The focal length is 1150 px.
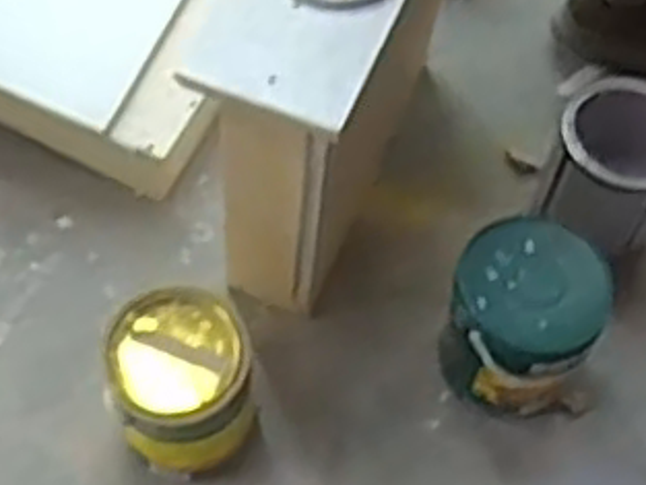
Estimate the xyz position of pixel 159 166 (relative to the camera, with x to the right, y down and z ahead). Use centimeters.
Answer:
(-21.9, -10.3, 153.9)

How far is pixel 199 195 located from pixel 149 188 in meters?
0.070

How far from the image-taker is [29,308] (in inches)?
60.10

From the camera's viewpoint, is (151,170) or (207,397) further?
(151,170)

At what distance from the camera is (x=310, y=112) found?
1.189 metres

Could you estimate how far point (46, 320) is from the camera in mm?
1516

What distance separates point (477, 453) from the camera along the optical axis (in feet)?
4.927

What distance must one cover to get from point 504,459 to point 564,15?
0.683 metres

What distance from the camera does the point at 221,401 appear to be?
4.102ft

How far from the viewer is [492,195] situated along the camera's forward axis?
1.658m

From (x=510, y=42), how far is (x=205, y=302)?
28.13 inches

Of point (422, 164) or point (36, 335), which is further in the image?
point (422, 164)

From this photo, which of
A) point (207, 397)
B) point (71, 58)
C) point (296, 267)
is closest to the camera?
point (207, 397)

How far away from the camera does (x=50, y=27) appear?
1.597 m

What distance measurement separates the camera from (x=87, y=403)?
4.801 feet

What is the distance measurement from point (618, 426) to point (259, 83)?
666 mm

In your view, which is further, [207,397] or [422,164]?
[422,164]

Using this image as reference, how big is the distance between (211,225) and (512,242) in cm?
41.0

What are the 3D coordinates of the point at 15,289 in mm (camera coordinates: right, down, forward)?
(-415, 65, 1537)

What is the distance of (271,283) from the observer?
4.729ft

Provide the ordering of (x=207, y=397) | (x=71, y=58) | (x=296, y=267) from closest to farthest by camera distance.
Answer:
(x=207, y=397)
(x=296, y=267)
(x=71, y=58)

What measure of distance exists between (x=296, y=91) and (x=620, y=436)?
63.4cm

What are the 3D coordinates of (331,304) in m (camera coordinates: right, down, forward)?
(0.011, 0.089, 1.682)
